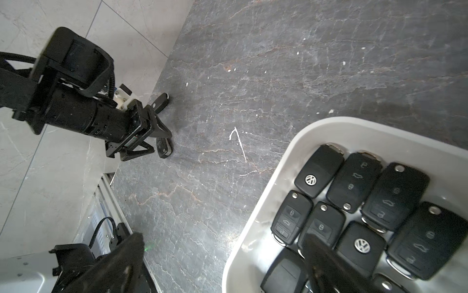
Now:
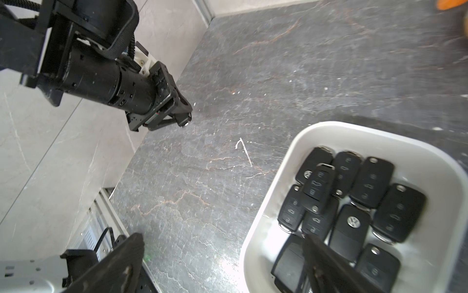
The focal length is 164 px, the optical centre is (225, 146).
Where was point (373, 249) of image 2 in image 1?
[384, 283]
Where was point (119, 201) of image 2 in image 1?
[118, 188]
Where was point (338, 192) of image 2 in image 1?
[346, 206]
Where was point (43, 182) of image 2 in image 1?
[43, 172]
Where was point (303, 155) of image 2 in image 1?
[305, 154]
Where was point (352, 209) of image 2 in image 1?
[363, 230]
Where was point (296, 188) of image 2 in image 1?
[294, 195]
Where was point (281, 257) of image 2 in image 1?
[271, 273]
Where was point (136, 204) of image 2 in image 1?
[133, 193]
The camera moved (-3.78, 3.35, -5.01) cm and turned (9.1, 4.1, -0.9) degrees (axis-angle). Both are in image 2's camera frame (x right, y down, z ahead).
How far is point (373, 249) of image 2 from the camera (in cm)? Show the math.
In image 1: (384, 283)
Lens distortion: small, but non-square pixels can throw off triangulation
Depth by eye ≈ 19.6 cm
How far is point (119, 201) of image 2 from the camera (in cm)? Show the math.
In image 1: (118, 188)
Lens distortion: small
Corrected for the turn = (118, 188) rotated by (-9.1, -4.1, 0.9) degrees = (93, 218)
Shift in x = 93 - 119 = -26 px
Pixels from centre = 93 - 225 = -132 px
Depth = (focal length * move right - pixels from centre * move ahead) / shift = (164 * (-3.78) - (-132) * (-5.01)) / (-26) = (-619.92 - 661.32) / (-26) = -1281.24 / (-26) = 49.3 cm
